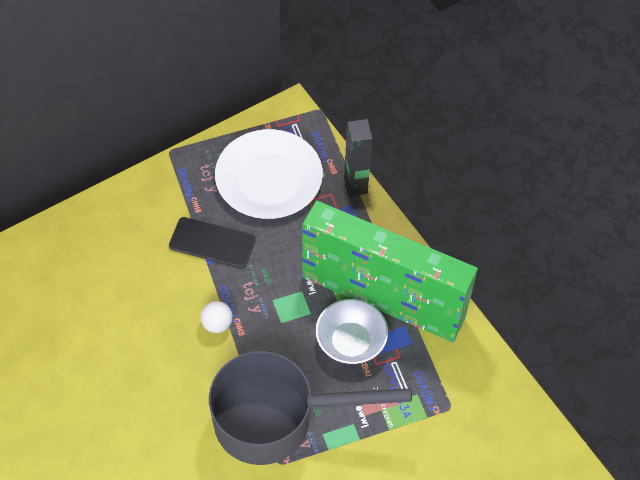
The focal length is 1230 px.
The image puts the box at 386,271 at a depth of 6.9 ft.
The depth of point 204,314 is 7.2 ft.
The z-distance from the camera to the ball at 216,317 is 7.1 ft.
Looking through the camera, the bowl at 351,331 is about 7.3 ft away.
Seen from the camera, point 419,209 lies further off than point 214,310 by about 3.2 ft.
In camera coordinates, the pot at 273,406 has a depth of 7.0 ft.
From the viewpoint of this photo, point 266,354 is 6.9 ft away.
